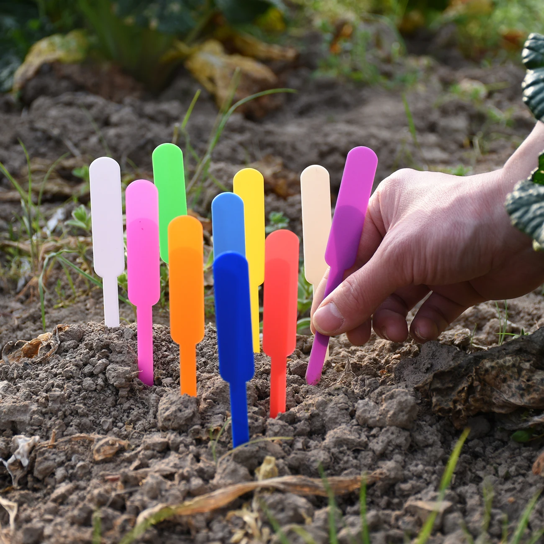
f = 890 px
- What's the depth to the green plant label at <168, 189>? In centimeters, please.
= 48.9
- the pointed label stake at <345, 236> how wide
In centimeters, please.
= 1.6
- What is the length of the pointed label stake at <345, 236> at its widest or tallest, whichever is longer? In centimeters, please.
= 13.1
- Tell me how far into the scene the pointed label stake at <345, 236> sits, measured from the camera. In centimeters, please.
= 48.6
